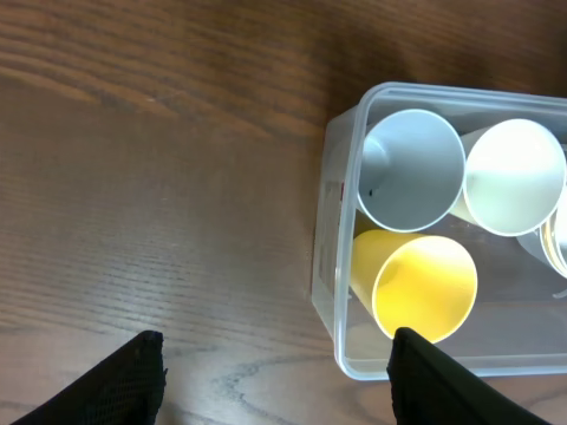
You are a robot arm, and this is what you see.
Q: what's the real distance the point at column 112, row 305 to the point at column 496, row 117
A: approximately 31.6 centimeters
Q: Checking: how far is the point at column 436, row 294 from my camera right now?
A: approximately 28.2 centimeters
Q: Give me the direct distance from the point at column 110, row 137 to the point at column 53, row 350.
A: approximately 17.5 centimeters
Q: How far would I have to move to get from the point at column 137, row 164 to the point at column 436, row 294 in a straight line?
A: approximately 24.4 centimeters
Q: Estimate how far from the lens the point at column 110, row 137 is.
A: approximately 28.5 centimeters
Q: Give the depth of the point at column 343, row 142 relative to the camera.
A: approximately 25.8 centimeters
Q: Depth reading at the point at column 137, row 164?
A: approximately 29.2 centimeters
Q: Is the separation between the point at column 112, row 305 and the camera under 62 centimeters?
A: yes
